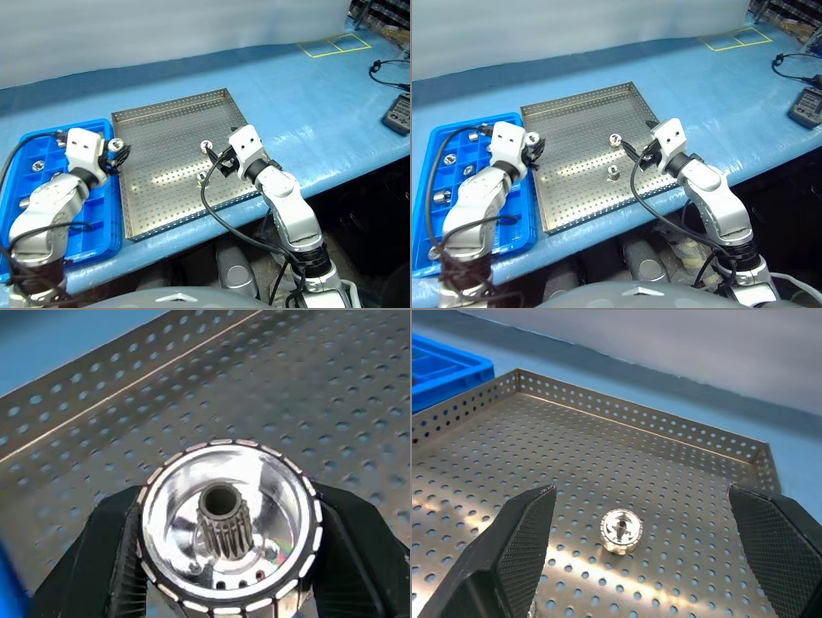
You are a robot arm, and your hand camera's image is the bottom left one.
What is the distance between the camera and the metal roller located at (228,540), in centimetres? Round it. Around 9 cm.
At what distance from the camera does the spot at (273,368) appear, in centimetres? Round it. Looks like 31 cm.
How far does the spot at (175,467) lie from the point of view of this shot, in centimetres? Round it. It's roughly 10 cm from the lens.
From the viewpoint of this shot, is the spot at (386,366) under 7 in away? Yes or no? no
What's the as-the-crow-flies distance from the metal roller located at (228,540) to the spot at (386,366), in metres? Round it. It comes to 0.25 m.
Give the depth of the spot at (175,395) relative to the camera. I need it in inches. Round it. Maybe 12 in.
